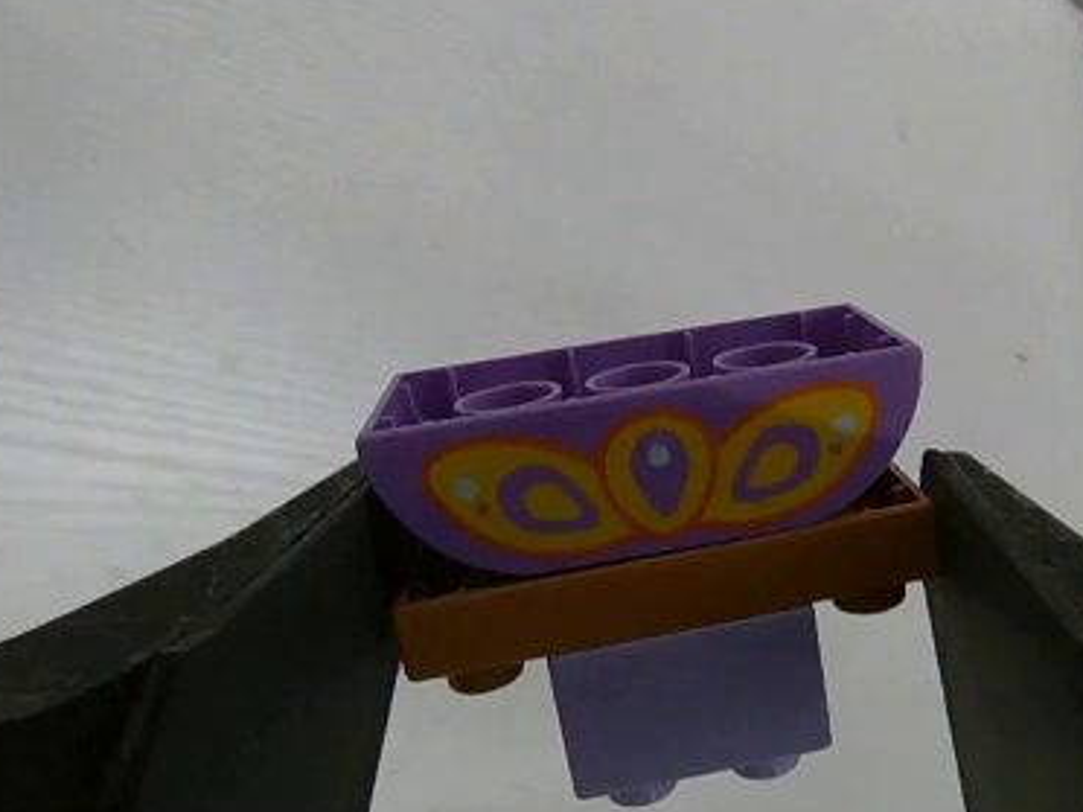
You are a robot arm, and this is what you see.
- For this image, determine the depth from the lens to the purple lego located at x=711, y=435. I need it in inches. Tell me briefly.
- About 5.0 inches from the camera.
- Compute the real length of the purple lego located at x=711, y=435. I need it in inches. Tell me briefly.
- 2.4 inches, roughly.
